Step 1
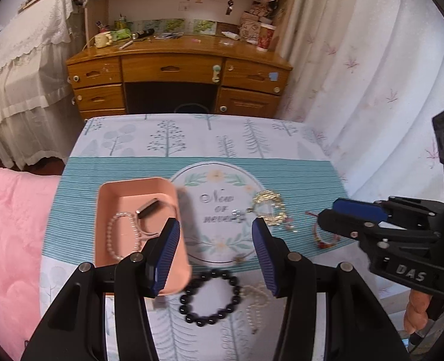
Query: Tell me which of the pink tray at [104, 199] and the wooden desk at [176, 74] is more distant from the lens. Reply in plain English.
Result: From the camera's viewpoint, the farther of the pink tray at [104, 199] and the wooden desk at [176, 74] is the wooden desk.
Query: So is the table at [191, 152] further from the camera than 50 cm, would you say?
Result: No.
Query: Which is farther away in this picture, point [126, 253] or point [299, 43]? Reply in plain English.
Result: Seen from the camera, of point [126, 253] and point [299, 43] the further one is point [299, 43].
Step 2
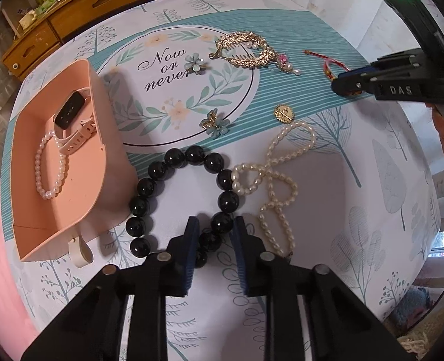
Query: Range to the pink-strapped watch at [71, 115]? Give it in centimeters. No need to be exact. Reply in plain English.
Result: The distance between the lens and the pink-strapped watch at [71, 115] is 14 cm.
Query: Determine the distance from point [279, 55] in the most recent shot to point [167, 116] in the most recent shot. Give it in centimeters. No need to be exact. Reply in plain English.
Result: From point [279, 55] in the most recent shot to point [167, 116] in the most recent shot it is 15 cm.
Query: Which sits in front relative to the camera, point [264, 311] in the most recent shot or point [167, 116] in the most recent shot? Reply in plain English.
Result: Comparing how far point [264, 311] in the most recent shot and point [167, 116] in the most recent shot are from the camera, the nearer is point [264, 311] in the most recent shot.
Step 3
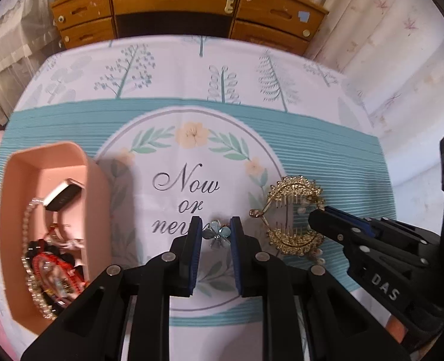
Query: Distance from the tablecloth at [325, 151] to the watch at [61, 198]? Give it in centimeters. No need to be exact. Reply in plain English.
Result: The distance from the watch at [61, 198] to the tablecloth at [325, 151] is 29 cm.
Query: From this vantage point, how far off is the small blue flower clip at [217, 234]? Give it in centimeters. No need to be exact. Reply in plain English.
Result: The distance between the camera and the small blue flower clip at [217, 234] comes out to 14 cm.
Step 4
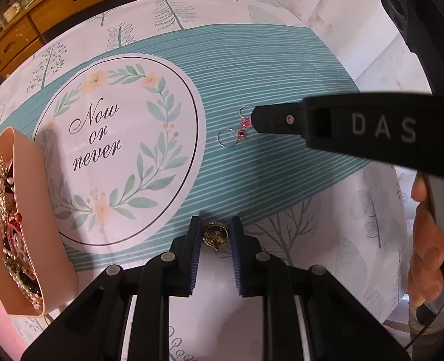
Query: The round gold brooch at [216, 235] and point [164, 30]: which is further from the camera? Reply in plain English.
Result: Comparing the round gold brooch at [216, 235] with point [164, 30], the object at greater depth is point [164, 30].
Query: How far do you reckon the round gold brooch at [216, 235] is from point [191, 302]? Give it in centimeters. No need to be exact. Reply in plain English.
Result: The real-world distance between the round gold brooch at [216, 235] and point [191, 302] is approximately 6 cm.
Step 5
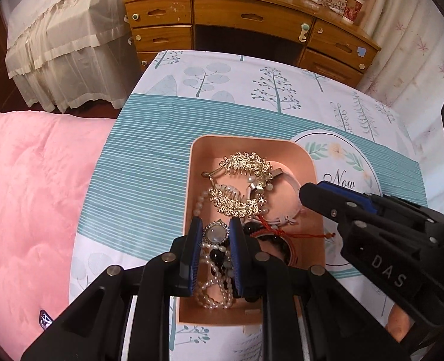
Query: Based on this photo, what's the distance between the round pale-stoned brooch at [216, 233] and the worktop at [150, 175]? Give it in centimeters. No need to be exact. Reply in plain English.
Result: As the crow flies, the round pale-stoned brooch at [216, 233] to the worktop at [150, 175] is 12 cm.
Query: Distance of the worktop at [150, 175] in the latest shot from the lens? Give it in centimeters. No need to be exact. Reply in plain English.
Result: Looking through the camera, the worktop at [150, 175] in the latest shot is about 21 cm away.
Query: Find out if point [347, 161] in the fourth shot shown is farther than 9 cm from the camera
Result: Yes.
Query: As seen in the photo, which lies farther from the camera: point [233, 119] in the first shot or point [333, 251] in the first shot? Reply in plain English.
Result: Of point [233, 119] in the first shot and point [333, 251] in the first shot, the more distant from the viewpoint is point [233, 119] in the first shot.
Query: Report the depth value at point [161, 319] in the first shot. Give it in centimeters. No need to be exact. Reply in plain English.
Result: The depth of point [161, 319] in the first shot is 19 cm.
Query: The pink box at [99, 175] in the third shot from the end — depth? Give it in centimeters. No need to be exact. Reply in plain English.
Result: The pink box at [99, 175] in the third shot from the end sits 13 cm from the camera.
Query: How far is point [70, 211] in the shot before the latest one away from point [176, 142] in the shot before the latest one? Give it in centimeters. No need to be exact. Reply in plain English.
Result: Going straight from point [70, 211] in the shot before the latest one to point [176, 142] in the shot before the latest one covers 11 cm.
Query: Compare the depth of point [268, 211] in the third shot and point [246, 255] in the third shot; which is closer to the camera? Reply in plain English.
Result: Point [268, 211] in the third shot and point [246, 255] in the third shot differ in depth, and the closer of them is point [246, 255] in the third shot.
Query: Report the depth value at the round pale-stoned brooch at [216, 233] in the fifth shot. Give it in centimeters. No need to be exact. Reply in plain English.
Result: The estimated depth of the round pale-stoned brooch at [216, 233] in the fifth shot from the camera is 13 cm.
